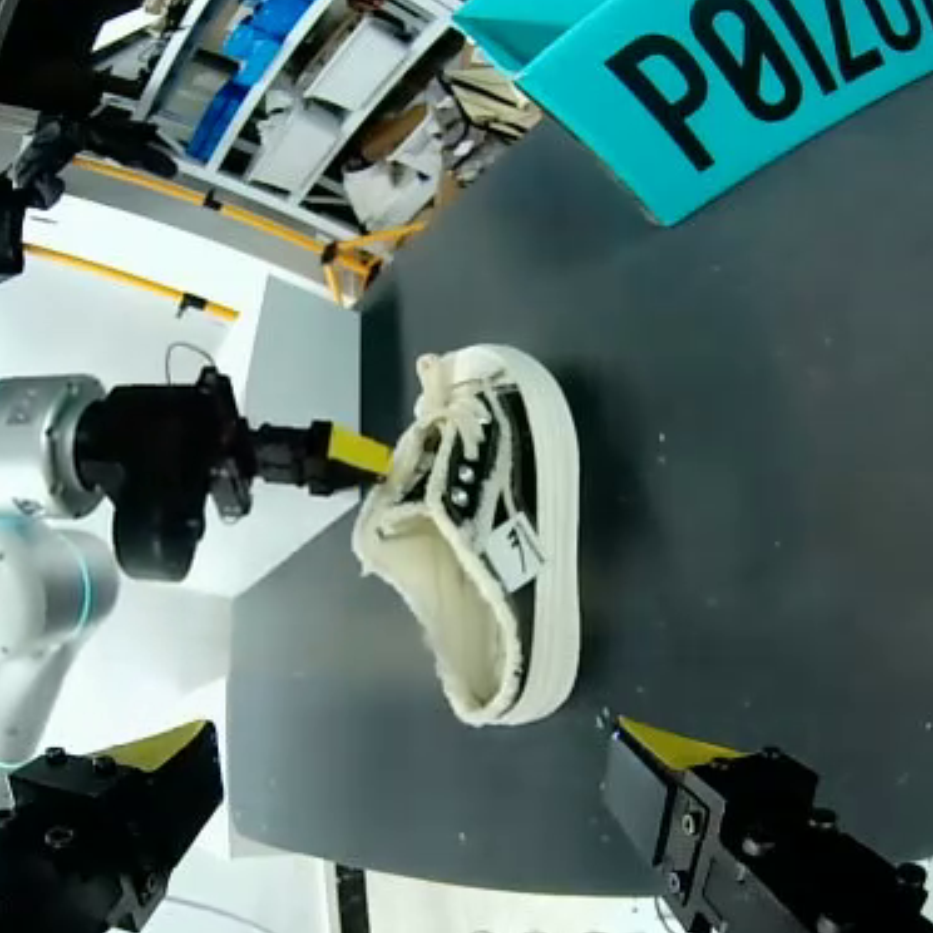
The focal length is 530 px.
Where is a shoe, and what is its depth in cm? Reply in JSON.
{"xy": [490, 575], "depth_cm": 27.9}
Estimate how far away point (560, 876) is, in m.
0.263
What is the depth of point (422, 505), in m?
0.297
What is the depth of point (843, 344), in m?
0.190
